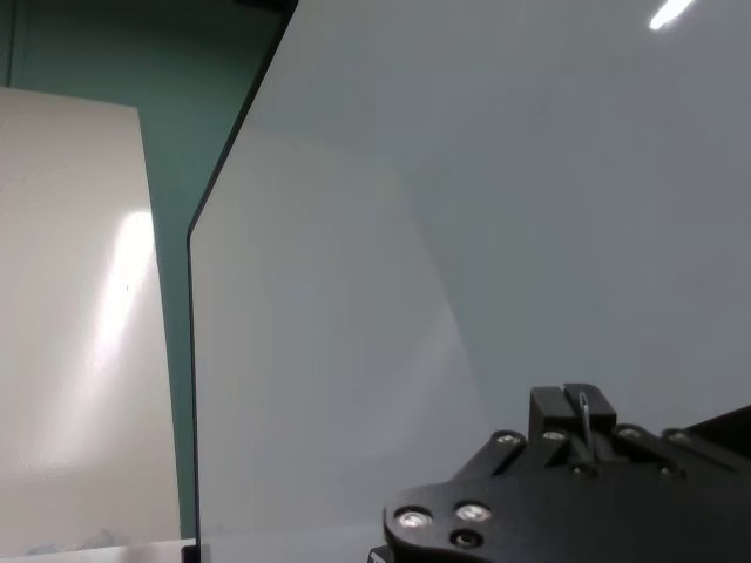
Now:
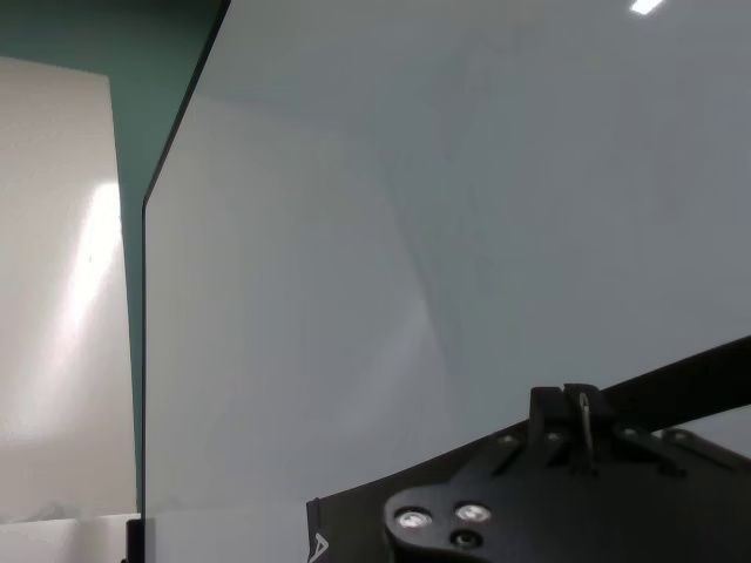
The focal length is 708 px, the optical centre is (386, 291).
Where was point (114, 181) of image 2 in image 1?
[146, 210]
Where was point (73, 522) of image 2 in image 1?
[123, 550]
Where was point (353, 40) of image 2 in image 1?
[423, 72]
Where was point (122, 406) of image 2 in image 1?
[163, 432]
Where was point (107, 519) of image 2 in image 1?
[157, 545]
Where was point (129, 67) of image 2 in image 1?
[155, 97]
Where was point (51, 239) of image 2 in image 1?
[87, 269]
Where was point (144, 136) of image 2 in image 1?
[171, 164]
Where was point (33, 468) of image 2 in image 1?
[79, 496]
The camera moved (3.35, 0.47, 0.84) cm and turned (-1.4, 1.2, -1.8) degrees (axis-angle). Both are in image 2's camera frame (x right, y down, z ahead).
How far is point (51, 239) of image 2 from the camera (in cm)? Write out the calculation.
Same point in image 1: (87, 269)
Lens distortion: small
With the camera's turn undone = (87, 269) rotated by (1.4, -1.2, 1.8) degrees = (70, 242)
Parallax in x = 70 - 51 = 19 px
Pixels from centre = 70 - 386 = -316 px
Depth = (focal length × move right - pixels from centre × move ahead) / parallax = (708 × 3.35 - (-316) × 0.84) / 19 = (2371.8 - (-265.44)) / 19 = 2637.24 / 19 = 138.8 cm
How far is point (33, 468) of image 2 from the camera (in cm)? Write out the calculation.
Same point in image 1: (79, 496)
Lens distortion: small
With the camera's turn undone = (79, 496) rotated by (1.4, -1.2, 1.8) degrees = (57, 469)
Parallax in x = 57 - 33 = 24 px
Pixels from centre = 57 - 386 = -329 px
Depth = (focal length × move right - pixels from centre × move ahead) / parallax = (708 × 3.35 - (-329) × 0.84) / 24 = (2371.8 - (-276.36)) / 24 = 2648.16 / 24 = 110.3 cm
